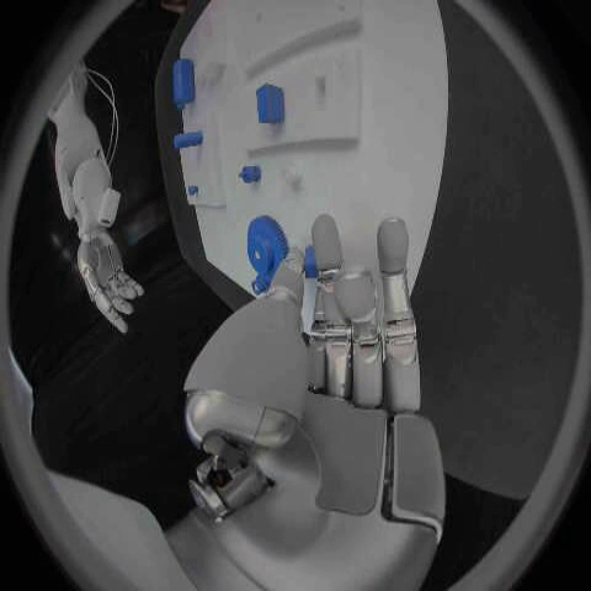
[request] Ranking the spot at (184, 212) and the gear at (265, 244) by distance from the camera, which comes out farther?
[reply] spot at (184, 212)
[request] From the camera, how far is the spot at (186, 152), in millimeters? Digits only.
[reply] 207
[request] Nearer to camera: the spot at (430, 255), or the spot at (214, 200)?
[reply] spot at (430, 255)
